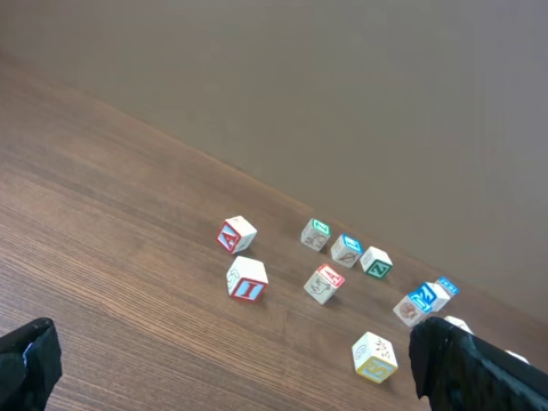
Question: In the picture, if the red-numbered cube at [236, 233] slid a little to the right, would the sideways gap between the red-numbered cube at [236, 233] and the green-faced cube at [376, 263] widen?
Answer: No

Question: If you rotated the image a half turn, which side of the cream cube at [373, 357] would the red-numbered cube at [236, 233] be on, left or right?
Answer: Right

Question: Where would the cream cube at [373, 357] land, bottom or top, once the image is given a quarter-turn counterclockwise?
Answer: Top

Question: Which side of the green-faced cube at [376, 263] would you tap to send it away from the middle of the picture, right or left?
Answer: Left

